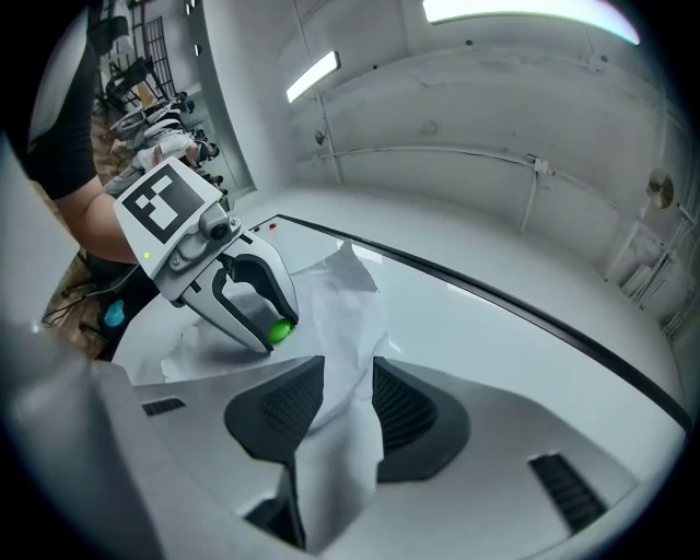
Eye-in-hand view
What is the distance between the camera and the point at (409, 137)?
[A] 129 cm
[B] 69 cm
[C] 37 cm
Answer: [A] 129 cm
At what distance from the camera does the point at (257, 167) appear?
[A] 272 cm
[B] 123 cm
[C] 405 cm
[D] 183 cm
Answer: [A] 272 cm
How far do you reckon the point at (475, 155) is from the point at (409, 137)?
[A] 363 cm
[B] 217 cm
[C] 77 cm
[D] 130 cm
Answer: [C] 77 cm
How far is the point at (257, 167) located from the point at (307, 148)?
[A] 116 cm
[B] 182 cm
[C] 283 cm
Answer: [A] 116 cm
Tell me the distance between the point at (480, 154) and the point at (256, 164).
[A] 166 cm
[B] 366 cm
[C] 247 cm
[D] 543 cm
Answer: [B] 366 cm
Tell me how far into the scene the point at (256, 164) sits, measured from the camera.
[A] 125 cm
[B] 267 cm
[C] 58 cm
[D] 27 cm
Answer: [B] 267 cm
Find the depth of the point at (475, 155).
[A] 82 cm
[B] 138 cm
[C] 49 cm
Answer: [A] 82 cm
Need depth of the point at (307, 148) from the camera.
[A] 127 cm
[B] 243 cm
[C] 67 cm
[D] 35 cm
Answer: [B] 243 cm
